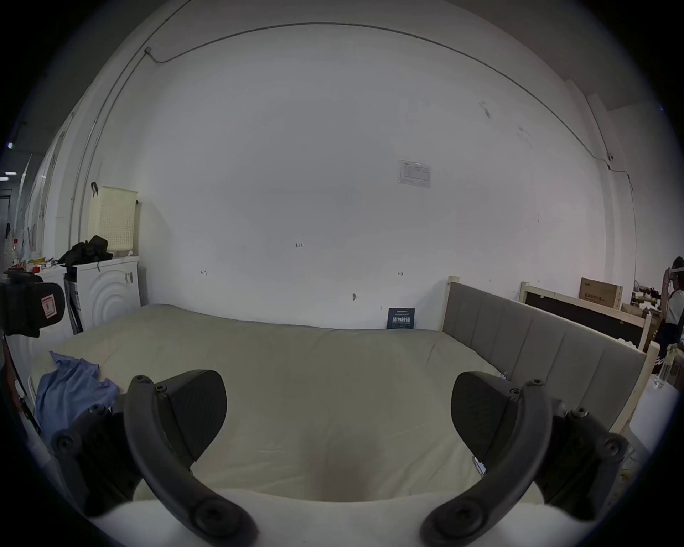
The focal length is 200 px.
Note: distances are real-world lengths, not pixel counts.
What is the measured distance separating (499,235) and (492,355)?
3.237 feet

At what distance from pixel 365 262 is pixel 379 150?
706 mm

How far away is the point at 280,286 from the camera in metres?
1.152

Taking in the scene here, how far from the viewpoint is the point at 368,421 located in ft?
1.477

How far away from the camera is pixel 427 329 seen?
48.93 inches

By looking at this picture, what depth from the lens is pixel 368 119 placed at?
105.0 centimetres

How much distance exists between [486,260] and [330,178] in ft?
3.925

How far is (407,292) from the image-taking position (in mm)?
1202

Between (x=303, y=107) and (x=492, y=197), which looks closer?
(x=303, y=107)

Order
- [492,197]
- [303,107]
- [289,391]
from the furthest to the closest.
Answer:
1. [492,197]
2. [303,107]
3. [289,391]

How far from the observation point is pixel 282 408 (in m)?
0.474

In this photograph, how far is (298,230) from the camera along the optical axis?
112.2cm

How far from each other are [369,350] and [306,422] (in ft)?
1.621

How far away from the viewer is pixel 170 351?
0.597 meters

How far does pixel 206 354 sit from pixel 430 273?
127.3 centimetres

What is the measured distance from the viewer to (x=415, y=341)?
38.55 inches

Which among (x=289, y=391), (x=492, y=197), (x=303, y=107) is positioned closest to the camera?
(x=289, y=391)

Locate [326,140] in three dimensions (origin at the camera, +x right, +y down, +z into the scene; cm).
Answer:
(-9.6, -80.9, 105.9)

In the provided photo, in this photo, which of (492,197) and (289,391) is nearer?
(289,391)

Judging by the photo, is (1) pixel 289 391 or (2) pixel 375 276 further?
(2) pixel 375 276

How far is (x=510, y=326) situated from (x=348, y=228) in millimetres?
945

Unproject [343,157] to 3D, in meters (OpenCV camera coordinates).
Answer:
(0.009, -0.692, 1.081)

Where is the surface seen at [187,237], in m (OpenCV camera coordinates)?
(-1.020, -0.241, 1.077)
